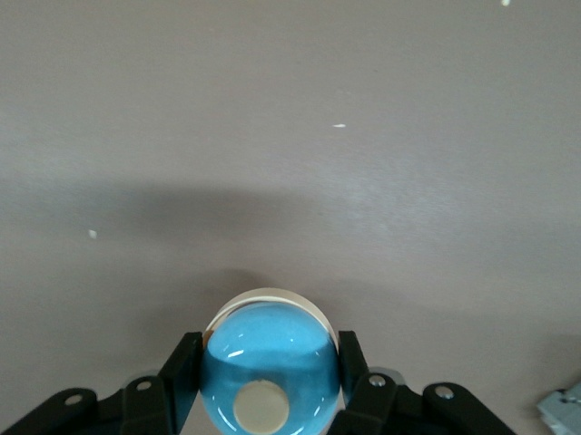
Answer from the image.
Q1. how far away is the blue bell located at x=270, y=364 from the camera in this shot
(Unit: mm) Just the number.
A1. 128

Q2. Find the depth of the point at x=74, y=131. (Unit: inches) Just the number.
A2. 8.4

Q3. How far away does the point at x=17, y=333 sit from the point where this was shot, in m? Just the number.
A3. 0.218

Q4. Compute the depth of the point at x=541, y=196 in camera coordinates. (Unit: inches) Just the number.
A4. 8.7

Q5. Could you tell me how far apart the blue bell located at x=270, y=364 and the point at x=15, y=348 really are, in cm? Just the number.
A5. 19.0

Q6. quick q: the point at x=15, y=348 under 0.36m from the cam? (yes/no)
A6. yes

